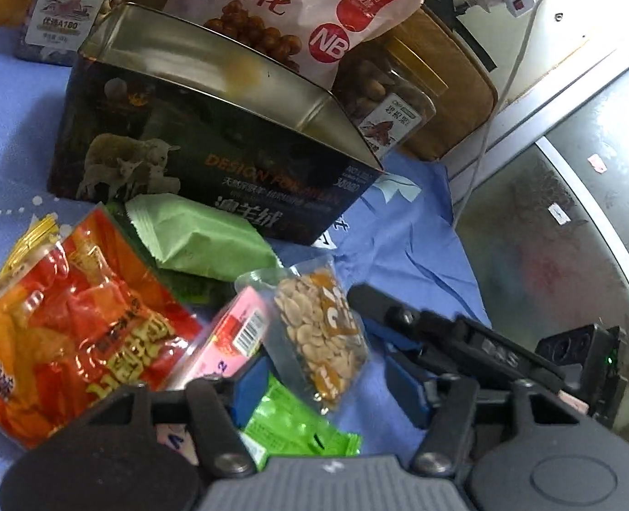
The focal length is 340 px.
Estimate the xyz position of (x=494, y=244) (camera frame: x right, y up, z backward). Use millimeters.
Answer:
(318, 24, -544)

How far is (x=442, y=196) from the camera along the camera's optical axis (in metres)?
0.55

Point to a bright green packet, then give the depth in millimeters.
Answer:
(297, 429), 148 millimeters

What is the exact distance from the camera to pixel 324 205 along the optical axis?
0.24 metres

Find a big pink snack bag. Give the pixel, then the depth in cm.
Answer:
(297,8), 26.1 cm

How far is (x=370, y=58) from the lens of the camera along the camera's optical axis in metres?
0.35

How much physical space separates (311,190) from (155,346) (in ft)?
0.46

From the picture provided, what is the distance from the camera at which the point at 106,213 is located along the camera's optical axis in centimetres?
12.3

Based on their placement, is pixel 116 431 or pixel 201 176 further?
pixel 201 176

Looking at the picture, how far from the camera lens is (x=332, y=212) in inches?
9.78

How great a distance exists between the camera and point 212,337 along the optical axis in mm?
146

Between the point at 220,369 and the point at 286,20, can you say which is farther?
the point at 286,20

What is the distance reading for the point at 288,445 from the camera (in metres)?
0.14

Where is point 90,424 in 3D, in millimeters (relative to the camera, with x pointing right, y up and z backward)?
(-57, -40, -63)

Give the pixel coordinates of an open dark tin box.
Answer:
(196, 150)

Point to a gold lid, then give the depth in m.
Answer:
(413, 62), 0.330 m

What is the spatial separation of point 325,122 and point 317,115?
1.7 centimetres

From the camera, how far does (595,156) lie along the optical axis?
0.41 m

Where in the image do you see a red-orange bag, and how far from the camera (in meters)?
[64, 324], 0.094 meters

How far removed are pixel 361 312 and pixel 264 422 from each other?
3.79 inches

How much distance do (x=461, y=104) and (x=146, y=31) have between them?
0.49m

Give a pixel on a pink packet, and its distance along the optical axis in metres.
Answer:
(237,338), 0.154 metres

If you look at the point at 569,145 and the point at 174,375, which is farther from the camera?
the point at 569,145
